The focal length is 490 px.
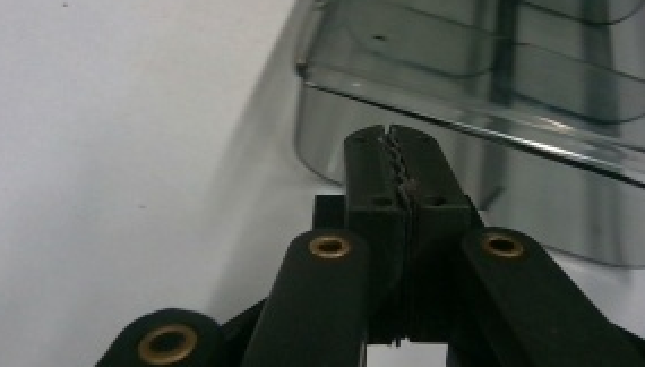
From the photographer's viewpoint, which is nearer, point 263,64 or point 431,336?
point 431,336

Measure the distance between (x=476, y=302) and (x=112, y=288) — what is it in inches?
4.12

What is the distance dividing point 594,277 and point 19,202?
0.577 feet

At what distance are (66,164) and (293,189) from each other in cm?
6.9

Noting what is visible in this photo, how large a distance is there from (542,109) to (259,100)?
4.21 inches

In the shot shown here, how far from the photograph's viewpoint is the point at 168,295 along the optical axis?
0.449 feet

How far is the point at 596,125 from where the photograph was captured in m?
0.184

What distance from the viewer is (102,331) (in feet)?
0.429

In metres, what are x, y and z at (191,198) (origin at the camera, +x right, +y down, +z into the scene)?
(-0.040, 0.004, 0.152)

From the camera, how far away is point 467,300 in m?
0.070

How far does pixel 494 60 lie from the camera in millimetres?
188

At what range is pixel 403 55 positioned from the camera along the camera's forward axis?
0.624 feet

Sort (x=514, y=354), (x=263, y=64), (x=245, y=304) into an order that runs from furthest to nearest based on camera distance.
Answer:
1. (x=263, y=64)
2. (x=245, y=304)
3. (x=514, y=354)

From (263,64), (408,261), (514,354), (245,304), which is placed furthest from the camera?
(263,64)

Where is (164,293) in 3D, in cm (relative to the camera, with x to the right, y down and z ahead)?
(-4.3, 3.0, 13.7)

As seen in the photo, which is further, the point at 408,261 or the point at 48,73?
the point at 48,73

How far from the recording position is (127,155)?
156mm

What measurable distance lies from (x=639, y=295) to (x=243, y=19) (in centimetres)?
17.0

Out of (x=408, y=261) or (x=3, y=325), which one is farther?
(x=3, y=325)

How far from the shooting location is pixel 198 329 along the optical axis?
61 mm

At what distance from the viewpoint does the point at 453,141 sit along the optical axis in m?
0.124

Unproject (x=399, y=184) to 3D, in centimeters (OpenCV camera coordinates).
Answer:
(1.3, 0.0, 8.6)

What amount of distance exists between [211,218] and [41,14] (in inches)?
4.15
